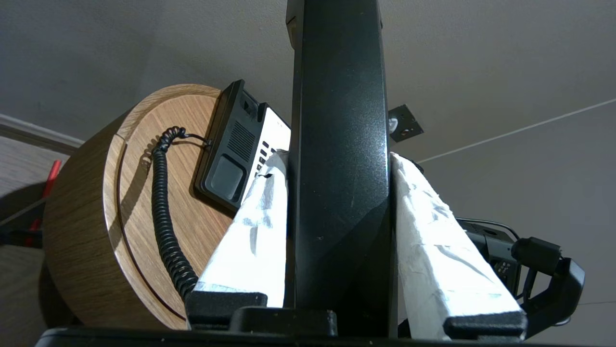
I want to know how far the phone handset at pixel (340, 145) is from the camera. About 10.3 centimeters.
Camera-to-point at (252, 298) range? Somewhere near 6.3 centimeters.
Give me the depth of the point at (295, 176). 10.0 centimeters or so.
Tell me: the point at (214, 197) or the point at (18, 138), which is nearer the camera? I'd say the point at (214, 197).
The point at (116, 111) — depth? Approximately 67.3 centimeters.
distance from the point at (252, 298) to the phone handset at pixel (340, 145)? I'd say 5.7 centimeters.
